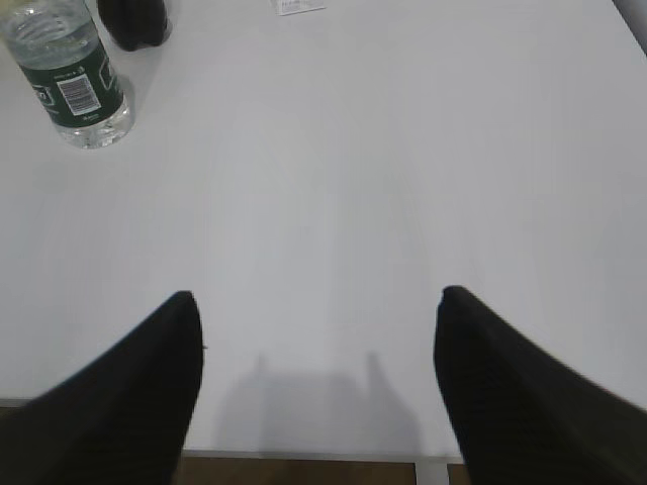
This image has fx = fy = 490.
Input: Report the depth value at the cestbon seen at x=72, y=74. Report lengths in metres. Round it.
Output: 0.33
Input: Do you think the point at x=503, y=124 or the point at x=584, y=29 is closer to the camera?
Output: point at x=503, y=124
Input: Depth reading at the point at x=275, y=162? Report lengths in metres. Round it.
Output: 0.37
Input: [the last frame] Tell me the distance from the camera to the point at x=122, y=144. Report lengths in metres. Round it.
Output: 0.39
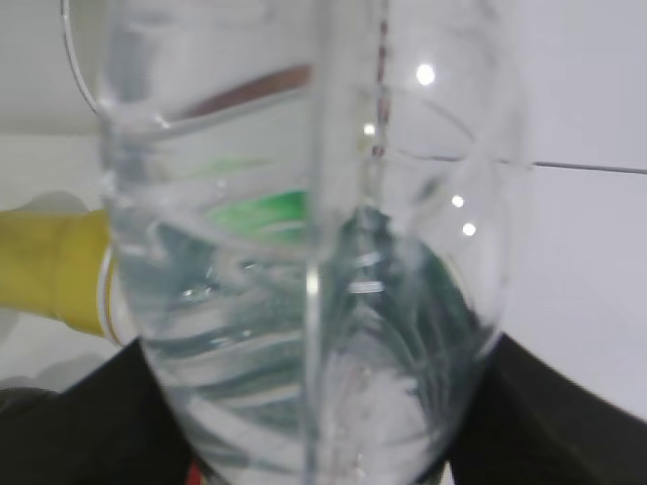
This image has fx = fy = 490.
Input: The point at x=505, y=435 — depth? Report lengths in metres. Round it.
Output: 0.07
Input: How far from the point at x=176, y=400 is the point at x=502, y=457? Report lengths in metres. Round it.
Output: 0.05
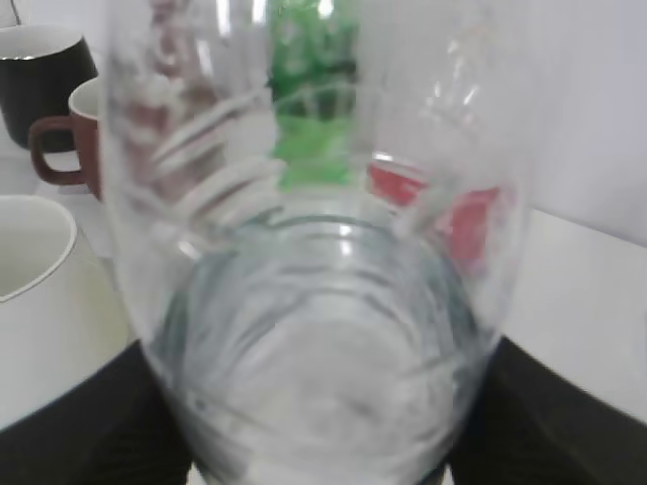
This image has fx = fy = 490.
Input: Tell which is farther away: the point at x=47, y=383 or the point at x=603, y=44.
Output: point at x=603, y=44
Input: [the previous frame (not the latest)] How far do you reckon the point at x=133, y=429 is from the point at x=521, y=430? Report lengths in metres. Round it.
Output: 0.05
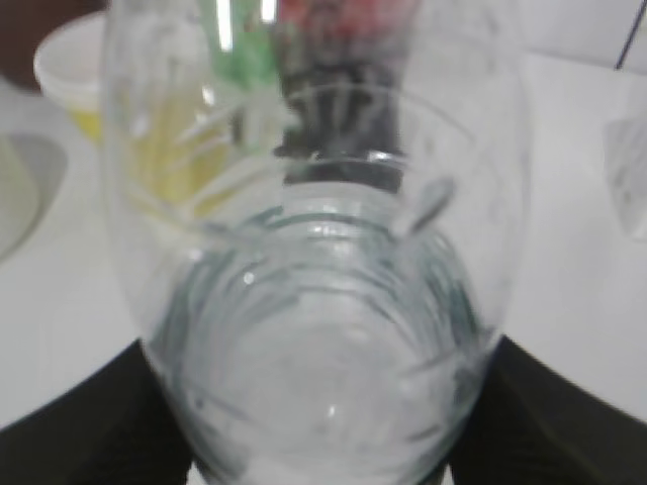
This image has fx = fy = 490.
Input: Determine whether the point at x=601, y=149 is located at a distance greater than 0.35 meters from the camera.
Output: nope
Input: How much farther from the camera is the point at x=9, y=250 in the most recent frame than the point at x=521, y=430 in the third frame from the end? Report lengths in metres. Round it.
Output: 0.17
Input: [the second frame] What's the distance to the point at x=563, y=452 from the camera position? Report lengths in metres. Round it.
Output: 0.06
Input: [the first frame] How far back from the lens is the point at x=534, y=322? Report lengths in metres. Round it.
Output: 0.29
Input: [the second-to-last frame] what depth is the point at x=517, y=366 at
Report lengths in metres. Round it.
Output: 0.08
